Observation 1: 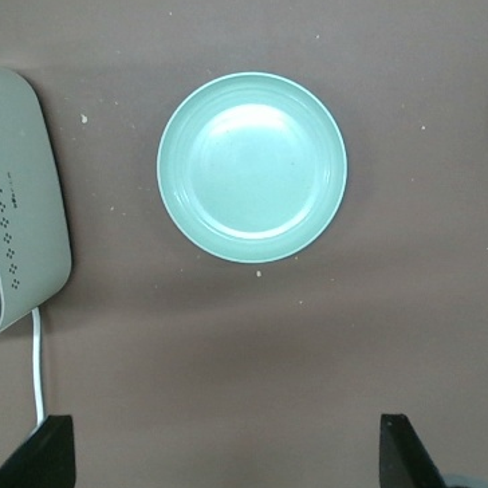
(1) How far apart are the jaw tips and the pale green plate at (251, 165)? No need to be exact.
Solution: 0.42 meters
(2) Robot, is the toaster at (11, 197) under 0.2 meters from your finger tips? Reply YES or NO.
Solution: NO
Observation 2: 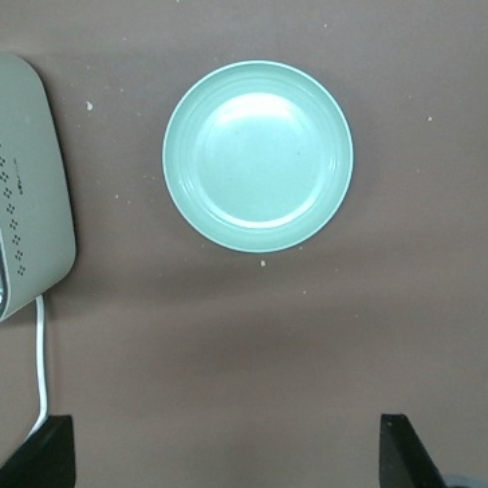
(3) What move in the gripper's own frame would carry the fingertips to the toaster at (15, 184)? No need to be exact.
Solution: 0.20 meters left, then 0.08 meters up, then 0.28 meters forward
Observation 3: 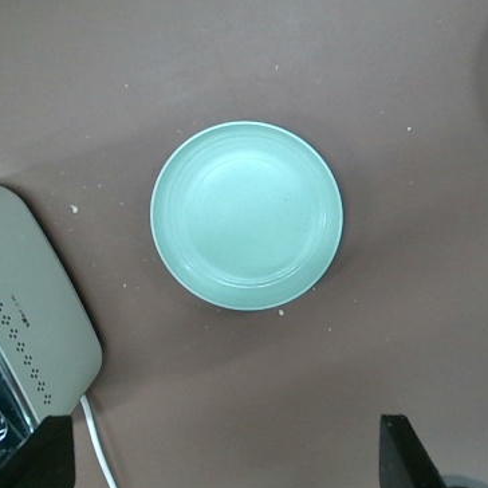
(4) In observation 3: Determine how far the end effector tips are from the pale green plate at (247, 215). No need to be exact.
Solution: 0.40 meters
